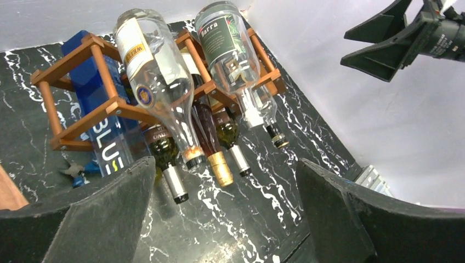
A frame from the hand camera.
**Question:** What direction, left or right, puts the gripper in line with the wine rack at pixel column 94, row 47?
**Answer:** Confirmed: left.

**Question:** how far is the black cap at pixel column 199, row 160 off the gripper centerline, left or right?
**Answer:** Something like 0.037 m left.

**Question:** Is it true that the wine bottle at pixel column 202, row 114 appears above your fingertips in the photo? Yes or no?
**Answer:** Yes.

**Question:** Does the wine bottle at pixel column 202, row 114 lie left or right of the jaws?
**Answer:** Easy: left.

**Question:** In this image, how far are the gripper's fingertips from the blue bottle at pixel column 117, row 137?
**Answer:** 0.264 m in a straight line.

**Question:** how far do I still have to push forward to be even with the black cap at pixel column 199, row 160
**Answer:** About 0.096 m along the axis.

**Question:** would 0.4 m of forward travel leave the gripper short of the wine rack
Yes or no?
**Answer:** no

